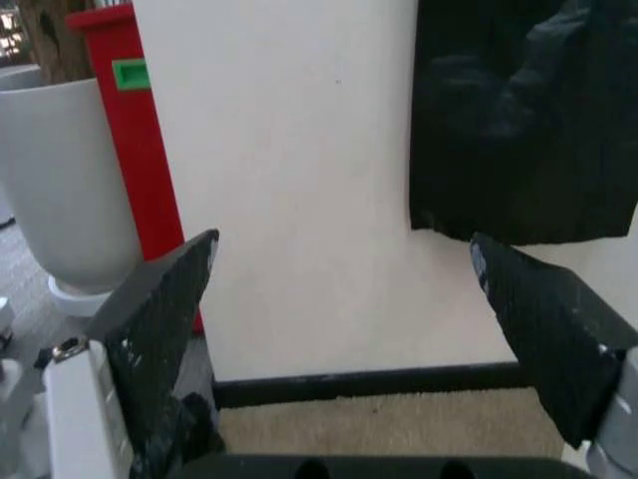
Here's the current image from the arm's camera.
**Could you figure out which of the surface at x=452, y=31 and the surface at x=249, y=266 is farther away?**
The surface at x=249, y=266.

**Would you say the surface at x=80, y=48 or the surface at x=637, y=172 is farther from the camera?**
The surface at x=80, y=48.

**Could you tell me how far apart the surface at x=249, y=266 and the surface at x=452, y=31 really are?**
16.4 inches.

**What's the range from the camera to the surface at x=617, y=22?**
15.3 inches.

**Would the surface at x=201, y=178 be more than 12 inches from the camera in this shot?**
Yes.

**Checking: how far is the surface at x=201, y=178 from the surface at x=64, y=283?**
23.1 inches.

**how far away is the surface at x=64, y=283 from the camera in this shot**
32.9 inches.

